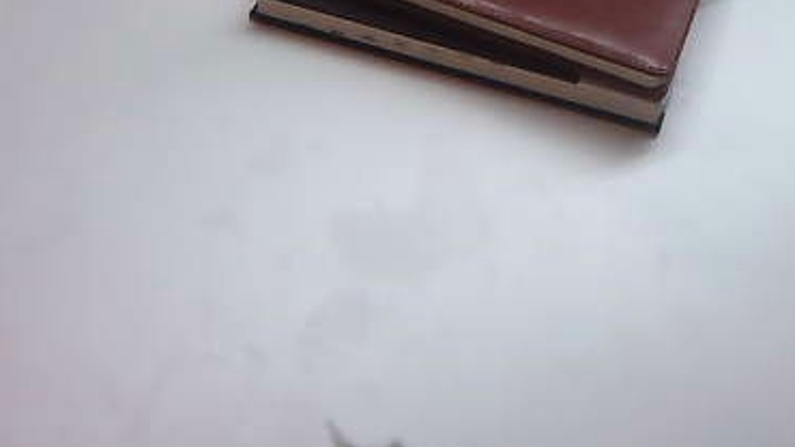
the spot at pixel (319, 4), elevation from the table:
0.9 inches
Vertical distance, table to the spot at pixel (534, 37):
1.6 inches
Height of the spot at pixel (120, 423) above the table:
0.0 inches
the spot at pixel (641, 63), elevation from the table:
1.8 inches
